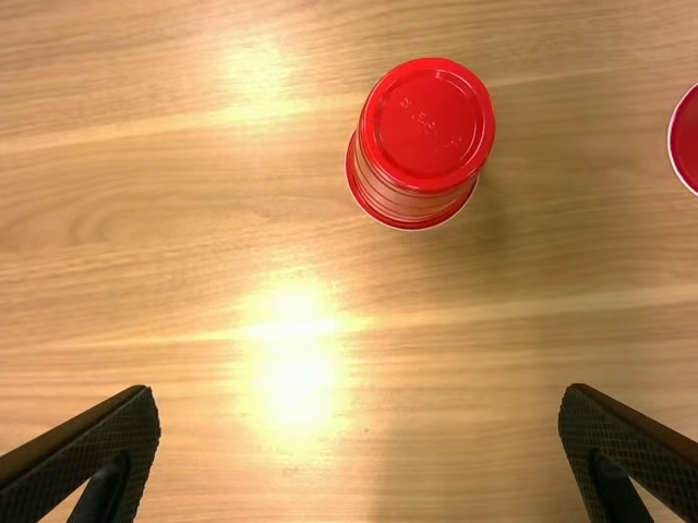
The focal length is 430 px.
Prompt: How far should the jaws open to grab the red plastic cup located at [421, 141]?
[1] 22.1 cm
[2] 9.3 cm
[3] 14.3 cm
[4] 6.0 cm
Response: 4

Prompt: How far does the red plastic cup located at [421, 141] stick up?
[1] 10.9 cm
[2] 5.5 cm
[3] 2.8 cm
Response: 1

